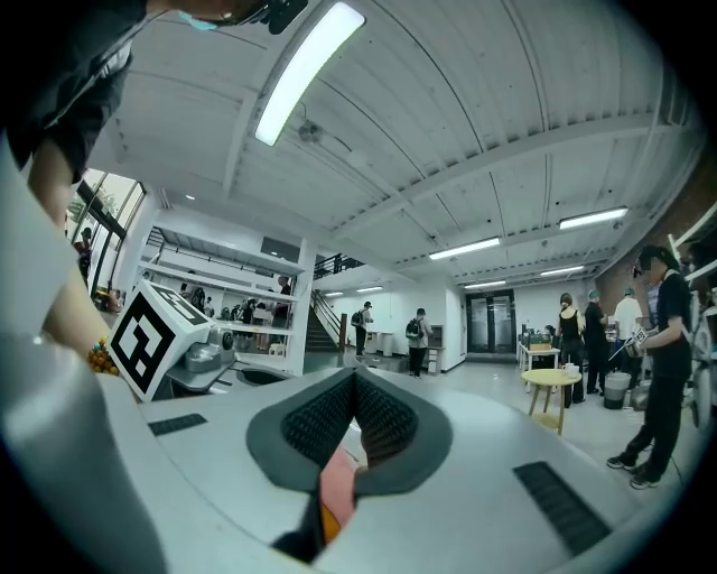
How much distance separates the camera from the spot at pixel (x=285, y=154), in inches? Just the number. 63.2
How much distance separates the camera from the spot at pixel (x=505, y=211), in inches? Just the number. 78.2
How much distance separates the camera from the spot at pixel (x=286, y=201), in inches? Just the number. 96.1
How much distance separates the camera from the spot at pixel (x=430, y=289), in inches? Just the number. 191.6
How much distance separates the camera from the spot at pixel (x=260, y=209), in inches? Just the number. 92.4
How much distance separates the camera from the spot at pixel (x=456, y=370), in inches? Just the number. 159.7
